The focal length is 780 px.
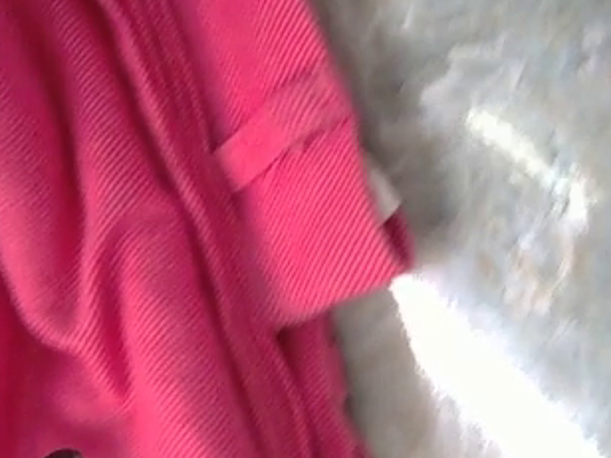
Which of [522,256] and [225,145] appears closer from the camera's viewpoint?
[522,256]

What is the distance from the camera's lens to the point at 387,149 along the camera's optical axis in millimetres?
159

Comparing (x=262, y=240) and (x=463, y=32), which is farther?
(x=262, y=240)

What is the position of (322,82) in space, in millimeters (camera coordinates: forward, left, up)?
(149, -3, 28)

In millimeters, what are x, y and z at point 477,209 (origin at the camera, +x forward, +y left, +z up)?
(148, -33, 4)

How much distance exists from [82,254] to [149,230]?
15mm

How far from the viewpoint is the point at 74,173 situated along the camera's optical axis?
0.166 meters

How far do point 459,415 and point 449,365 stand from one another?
0.010 metres

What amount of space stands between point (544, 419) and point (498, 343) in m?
0.016

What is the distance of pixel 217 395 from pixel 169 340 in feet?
0.050

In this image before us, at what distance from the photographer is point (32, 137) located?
159mm

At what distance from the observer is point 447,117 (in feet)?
0.486

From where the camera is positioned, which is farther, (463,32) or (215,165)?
(215,165)

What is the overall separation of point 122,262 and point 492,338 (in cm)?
7.7

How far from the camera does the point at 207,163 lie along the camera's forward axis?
0.168 meters

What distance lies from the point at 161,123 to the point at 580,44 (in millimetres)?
83

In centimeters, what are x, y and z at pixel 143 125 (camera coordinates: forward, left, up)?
(16.6, 3.4, 2.2)

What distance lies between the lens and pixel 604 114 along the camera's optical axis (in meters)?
0.128

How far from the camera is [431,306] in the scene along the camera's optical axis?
15.9cm

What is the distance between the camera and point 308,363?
0.566ft

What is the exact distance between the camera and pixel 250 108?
6.34 inches
